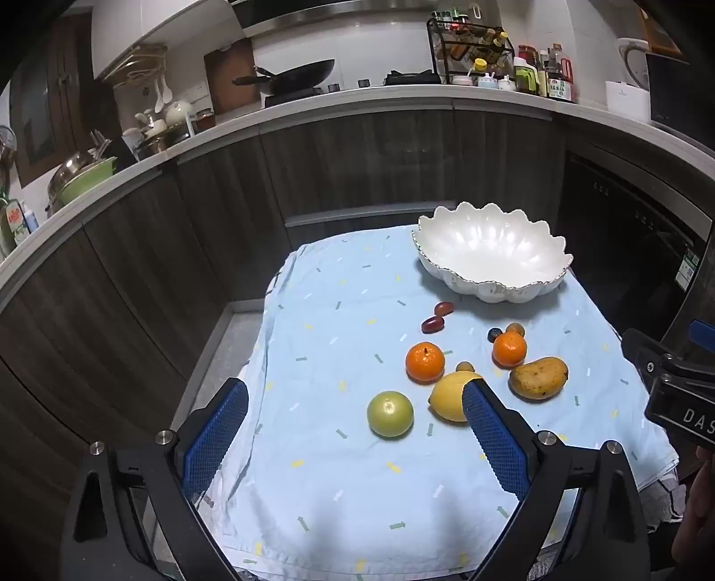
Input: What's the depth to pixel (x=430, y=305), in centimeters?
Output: The camera is 41.2 centimeters from pixel (x=430, y=305).
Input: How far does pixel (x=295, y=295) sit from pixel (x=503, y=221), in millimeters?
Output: Around 441 millimeters, point to point.
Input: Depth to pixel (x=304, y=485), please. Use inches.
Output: Around 9.1 inches.
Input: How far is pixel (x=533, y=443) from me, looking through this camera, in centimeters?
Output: 6.3 centimeters or so.
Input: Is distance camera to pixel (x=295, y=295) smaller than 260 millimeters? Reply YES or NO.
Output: NO
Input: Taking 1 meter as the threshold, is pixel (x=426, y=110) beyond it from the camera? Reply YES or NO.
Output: NO
